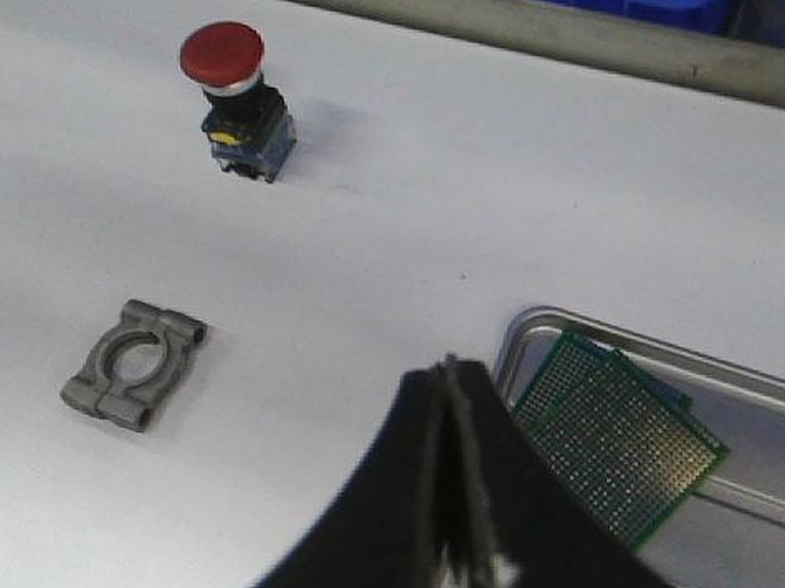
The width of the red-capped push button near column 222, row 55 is 37 mm.
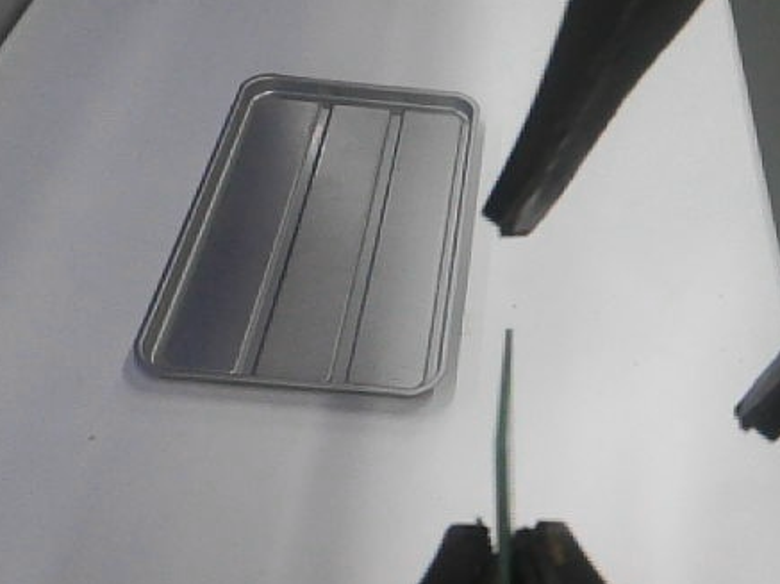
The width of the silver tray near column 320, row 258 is 150 mm.
